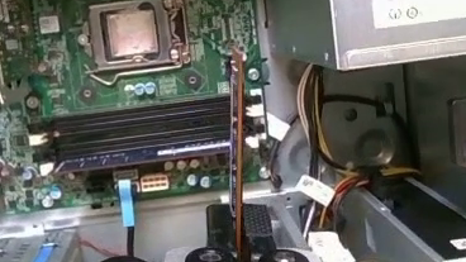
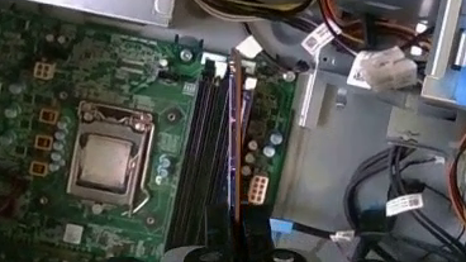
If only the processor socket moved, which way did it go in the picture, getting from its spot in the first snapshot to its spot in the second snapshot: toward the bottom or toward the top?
Toward the bottom.
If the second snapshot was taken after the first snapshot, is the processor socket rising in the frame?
No.
